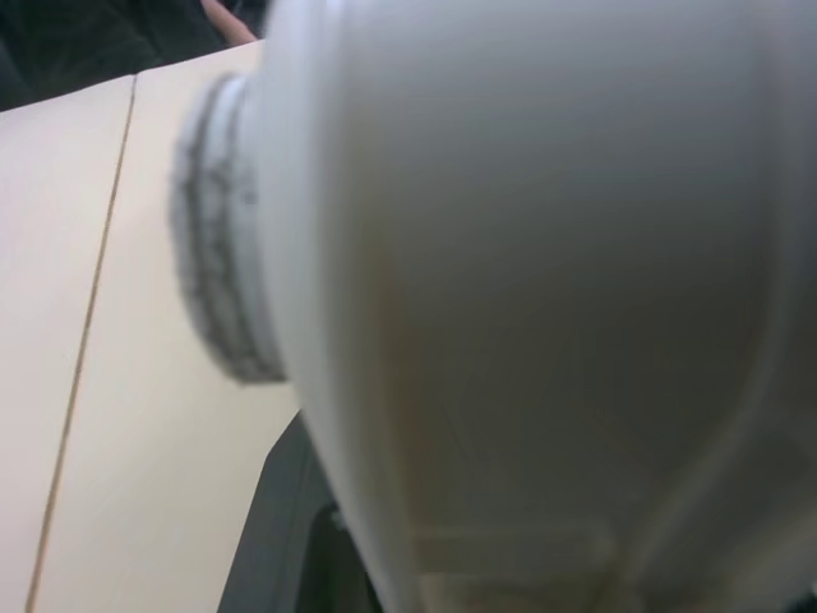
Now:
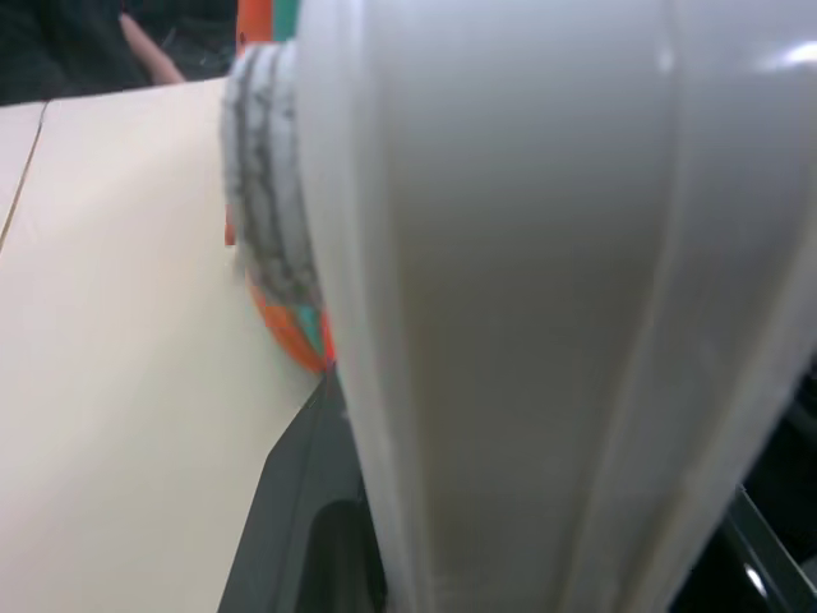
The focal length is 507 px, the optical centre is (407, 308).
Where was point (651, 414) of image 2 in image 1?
out of view
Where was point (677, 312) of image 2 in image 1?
out of view
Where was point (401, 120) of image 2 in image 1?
out of view
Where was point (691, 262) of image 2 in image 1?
out of view
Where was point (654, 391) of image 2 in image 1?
out of view
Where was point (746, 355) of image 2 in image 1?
out of view
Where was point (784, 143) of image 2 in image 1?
out of view
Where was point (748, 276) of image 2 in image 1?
out of view
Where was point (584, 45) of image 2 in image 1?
out of view
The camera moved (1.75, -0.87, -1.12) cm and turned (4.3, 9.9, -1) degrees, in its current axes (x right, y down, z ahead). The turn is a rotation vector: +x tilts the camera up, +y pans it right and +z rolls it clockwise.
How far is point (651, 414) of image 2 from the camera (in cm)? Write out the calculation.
In image 1: out of view, so can't triangulate
Depth ≈ 5.6 cm
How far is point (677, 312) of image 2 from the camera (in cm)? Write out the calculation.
In image 1: out of view, so can't triangulate
Depth ≈ 5.1 cm
